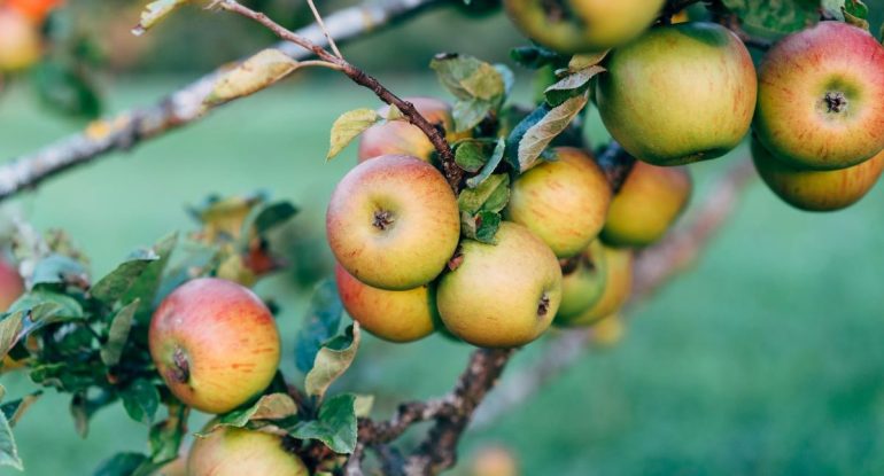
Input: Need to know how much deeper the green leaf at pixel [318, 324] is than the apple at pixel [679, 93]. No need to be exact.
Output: 0.13 m
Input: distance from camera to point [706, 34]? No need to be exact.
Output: 0.61 m
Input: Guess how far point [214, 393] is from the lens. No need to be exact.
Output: 0.67 m
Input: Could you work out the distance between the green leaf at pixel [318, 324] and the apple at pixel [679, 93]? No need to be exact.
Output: 0.24 m
